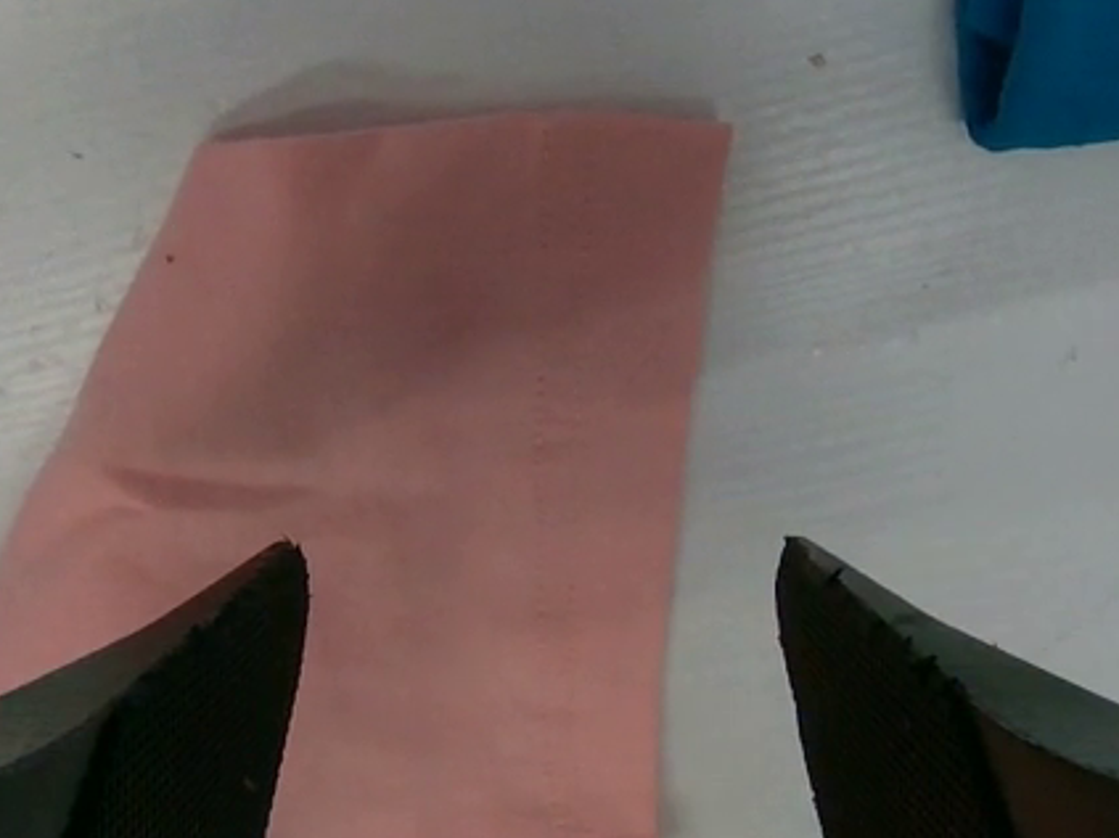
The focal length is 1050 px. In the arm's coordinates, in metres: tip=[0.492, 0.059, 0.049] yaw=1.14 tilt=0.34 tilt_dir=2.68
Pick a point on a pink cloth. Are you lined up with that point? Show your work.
Pink cloth: at (406, 352)
Spot straight below the gripper: (542, 410)
Error right in the image ≈ -0.023 m
Error up in the image ≈ 0.012 m
Image right, in the arm's axes = (cos(yaw), sin(yaw)) = (cos(1.14), sin(1.14)) = (0.418, 0.909)
Image up, in the arm's axes = (-sin(yaw), cos(yaw)) = (-0.909, 0.418)
Move = error right × image right + error up × image up = -0.023 × (0.418, 0.909) + 0.012 × (-0.909, 0.418) = (-0.021, -0.016) m
New position = tip + move = (0.492, 0.059) + (-0.021, -0.016) = (0.471, 0.043) m
Distance to move = √((-0.021)² + (-0.016)²) = 0.026 m
Lined up (within 0.02 m)? 0.026 ≥ 0.02, so no
